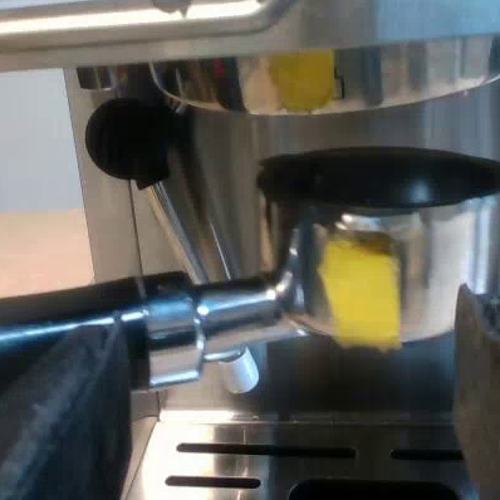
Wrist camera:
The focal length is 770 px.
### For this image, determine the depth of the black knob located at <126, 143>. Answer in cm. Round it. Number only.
25

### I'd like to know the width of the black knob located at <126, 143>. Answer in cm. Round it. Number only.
3

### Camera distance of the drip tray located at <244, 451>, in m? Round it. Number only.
0.29

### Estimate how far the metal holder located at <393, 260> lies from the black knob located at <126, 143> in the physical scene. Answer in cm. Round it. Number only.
11

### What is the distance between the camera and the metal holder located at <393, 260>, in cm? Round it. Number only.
18

